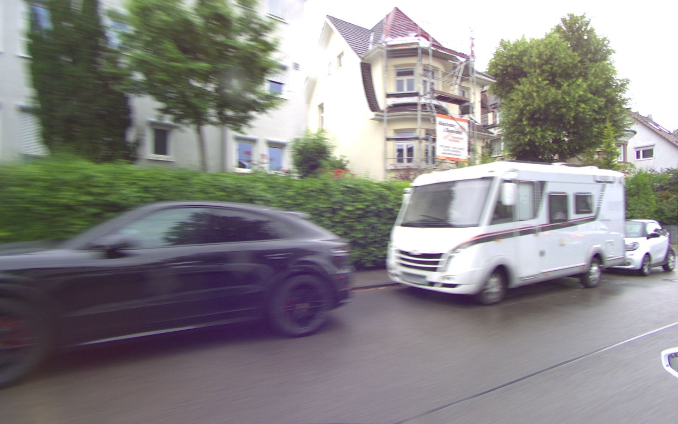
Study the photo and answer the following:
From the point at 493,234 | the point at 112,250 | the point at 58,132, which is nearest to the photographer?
the point at 112,250

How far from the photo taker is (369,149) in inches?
720

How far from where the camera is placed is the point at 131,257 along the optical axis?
3.47m

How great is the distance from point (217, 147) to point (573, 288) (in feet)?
34.5

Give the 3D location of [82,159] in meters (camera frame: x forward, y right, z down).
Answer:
(6.49, -4.85, -1.00)

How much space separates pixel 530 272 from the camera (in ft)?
21.7

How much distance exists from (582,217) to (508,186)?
3.02 meters

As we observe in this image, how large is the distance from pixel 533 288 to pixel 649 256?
534 cm

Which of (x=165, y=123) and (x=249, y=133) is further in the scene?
(x=249, y=133)

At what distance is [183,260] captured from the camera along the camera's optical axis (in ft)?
11.9

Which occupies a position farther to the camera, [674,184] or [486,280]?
[674,184]

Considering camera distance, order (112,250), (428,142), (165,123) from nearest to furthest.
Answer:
(112,250), (165,123), (428,142)

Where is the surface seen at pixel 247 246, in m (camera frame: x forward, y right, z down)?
(4.09, -1.12, 0.36)

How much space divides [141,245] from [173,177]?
12.5 ft

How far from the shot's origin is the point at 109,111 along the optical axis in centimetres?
752

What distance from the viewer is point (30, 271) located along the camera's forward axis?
305 centimetres

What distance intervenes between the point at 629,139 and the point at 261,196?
4157cm

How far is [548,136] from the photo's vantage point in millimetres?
21699

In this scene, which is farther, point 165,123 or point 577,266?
point 165,123

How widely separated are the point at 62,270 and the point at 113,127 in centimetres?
566

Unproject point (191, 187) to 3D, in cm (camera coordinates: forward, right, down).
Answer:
(708, -306, -52)

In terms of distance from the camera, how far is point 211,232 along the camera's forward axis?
13.0 feet

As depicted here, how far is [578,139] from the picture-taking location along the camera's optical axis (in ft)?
70.6
